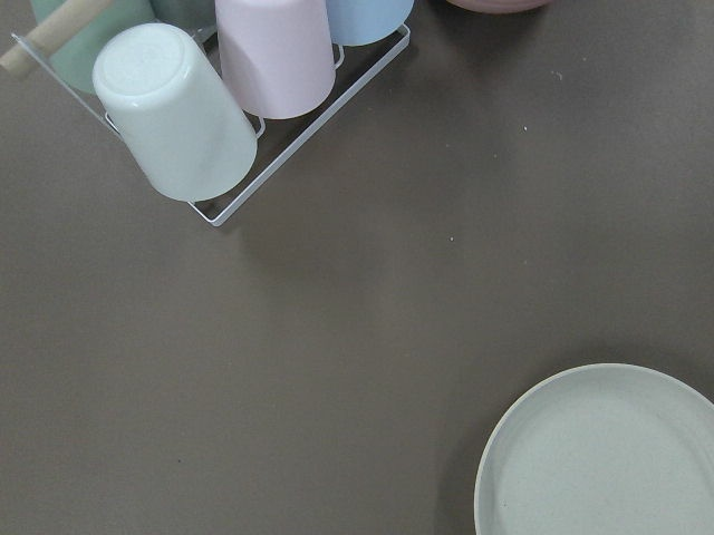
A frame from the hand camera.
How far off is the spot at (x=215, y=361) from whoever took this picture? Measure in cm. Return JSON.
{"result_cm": 39.8}
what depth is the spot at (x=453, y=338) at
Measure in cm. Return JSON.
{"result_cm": 39.6}
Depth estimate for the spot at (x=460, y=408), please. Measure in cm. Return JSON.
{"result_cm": 38.7}
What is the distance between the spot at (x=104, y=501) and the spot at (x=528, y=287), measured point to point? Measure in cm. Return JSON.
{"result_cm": 35.7}
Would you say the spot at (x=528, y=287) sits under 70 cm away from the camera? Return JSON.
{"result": true}
